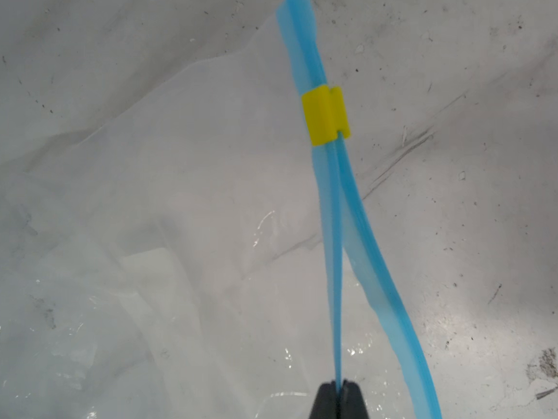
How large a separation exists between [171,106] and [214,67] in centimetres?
3.4

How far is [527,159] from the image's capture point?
14.9cm

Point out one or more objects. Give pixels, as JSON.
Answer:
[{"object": "yellow slider", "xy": [325, 117]}]

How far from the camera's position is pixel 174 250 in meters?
0.226

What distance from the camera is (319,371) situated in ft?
0.687

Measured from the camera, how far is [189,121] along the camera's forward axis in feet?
0.678

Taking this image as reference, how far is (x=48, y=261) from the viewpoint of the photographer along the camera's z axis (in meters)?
0.259

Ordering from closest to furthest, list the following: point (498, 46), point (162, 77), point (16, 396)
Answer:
1. point (498, 46)
2. point (162, 77)
3. point (16, 396)

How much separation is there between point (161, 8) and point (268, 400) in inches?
9.23

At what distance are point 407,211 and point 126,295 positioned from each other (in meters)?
0.194

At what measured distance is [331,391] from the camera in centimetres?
8.7

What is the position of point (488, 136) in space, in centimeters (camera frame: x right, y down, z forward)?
(11.0, -3.6, 15.4)

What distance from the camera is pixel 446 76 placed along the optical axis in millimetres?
157

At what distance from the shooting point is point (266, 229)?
203 mm

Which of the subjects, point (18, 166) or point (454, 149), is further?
point (18, 166)

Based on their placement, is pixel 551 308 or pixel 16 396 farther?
pixel 16 396

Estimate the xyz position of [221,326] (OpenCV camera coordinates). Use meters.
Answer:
(-0.036, 0.072, 0.225)

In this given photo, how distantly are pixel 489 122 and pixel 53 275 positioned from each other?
29.6 centimetres
